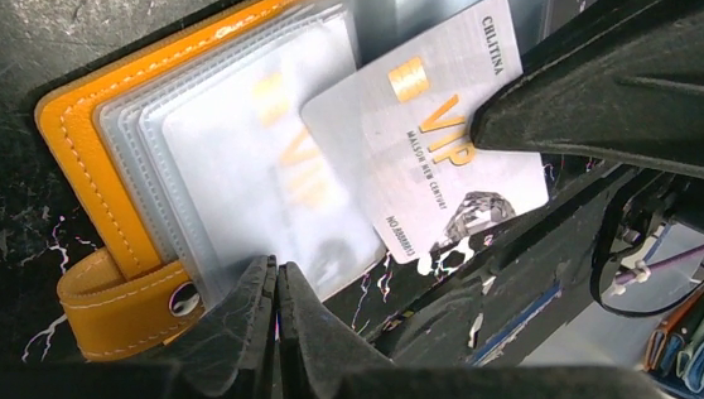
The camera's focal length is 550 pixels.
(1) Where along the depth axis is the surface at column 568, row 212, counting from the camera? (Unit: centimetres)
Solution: The z-distance from the camera to the surface at column 568, row 212 is 33.5 centimetres.
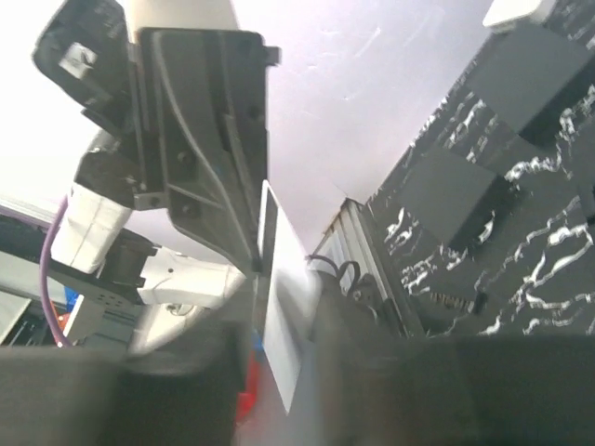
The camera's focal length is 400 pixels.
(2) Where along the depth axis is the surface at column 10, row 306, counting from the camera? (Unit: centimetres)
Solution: The z-distance from the camera to the surface at column 10, row 306 is 255.6 centimetres.
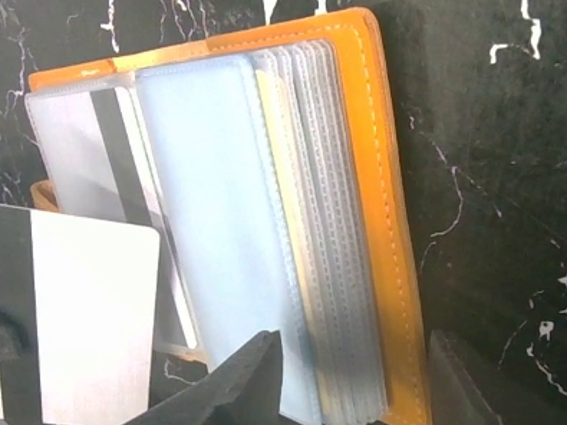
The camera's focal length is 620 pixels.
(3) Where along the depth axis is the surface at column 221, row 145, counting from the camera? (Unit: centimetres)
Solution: The z-distance from the camera to the surface at column 221, row 145 is 15.2 centimetres.
